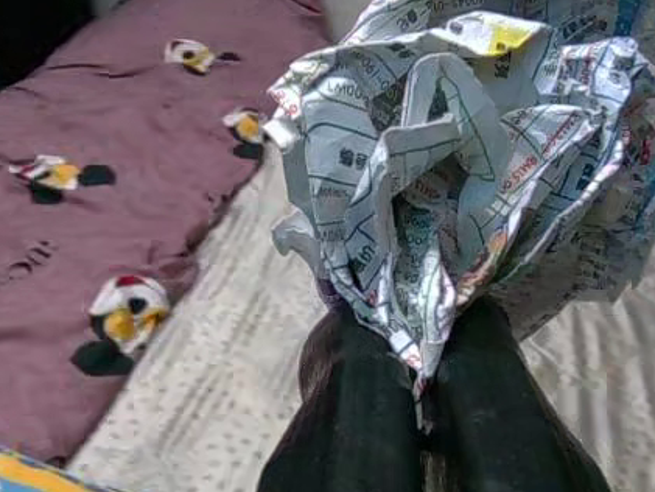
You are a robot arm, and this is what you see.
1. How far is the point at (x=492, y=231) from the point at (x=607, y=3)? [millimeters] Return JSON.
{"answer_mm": 47}
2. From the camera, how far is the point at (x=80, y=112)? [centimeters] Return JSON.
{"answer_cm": 103.5}
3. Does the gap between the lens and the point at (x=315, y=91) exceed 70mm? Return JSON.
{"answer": true}
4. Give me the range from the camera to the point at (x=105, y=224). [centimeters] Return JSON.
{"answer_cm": 78.6}
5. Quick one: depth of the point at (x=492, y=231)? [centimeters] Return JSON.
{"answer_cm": 9.0}
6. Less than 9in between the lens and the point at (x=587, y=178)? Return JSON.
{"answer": true}
